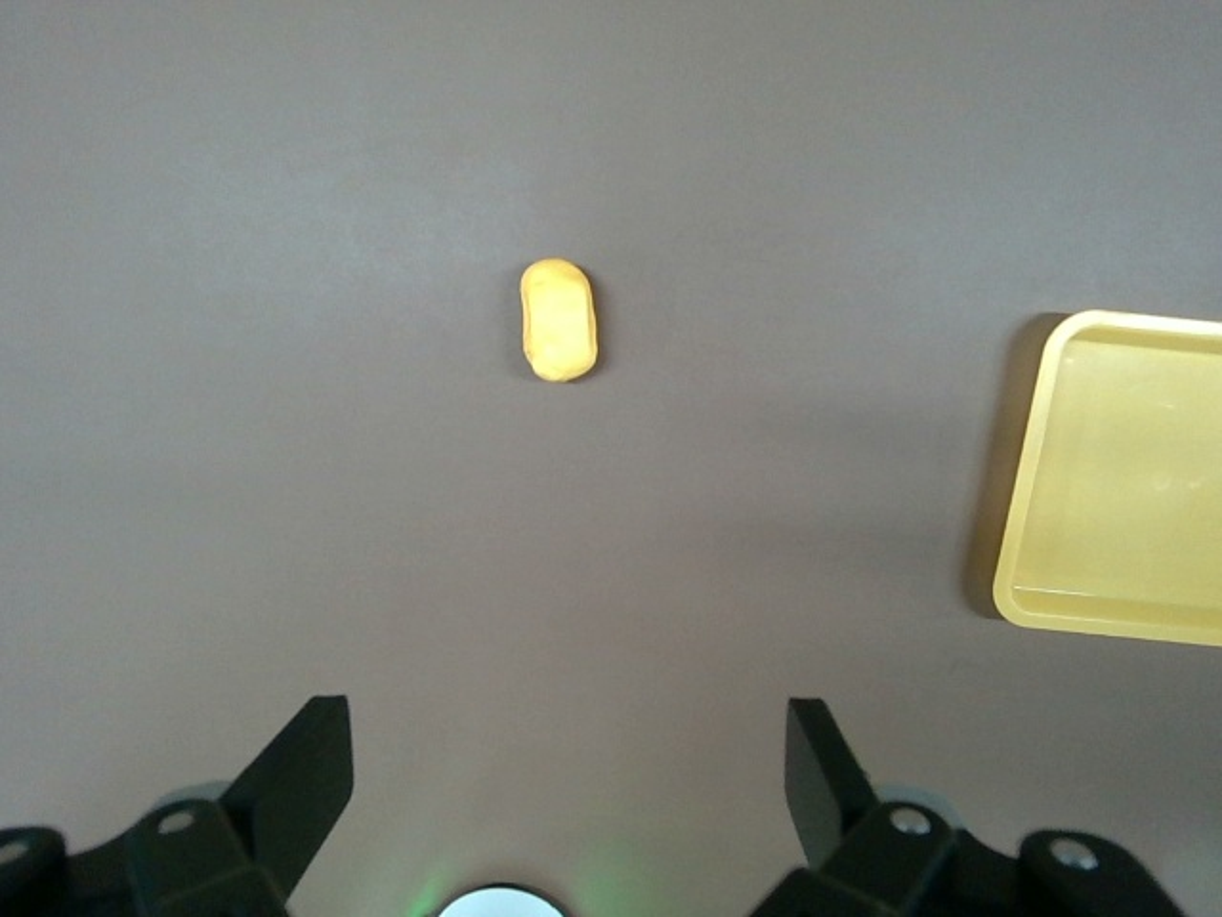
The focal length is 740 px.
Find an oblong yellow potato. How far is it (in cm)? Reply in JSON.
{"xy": [558, 300], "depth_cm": 54.0}
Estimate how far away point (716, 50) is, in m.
0.56
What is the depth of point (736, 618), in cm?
63.8
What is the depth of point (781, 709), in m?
0.65
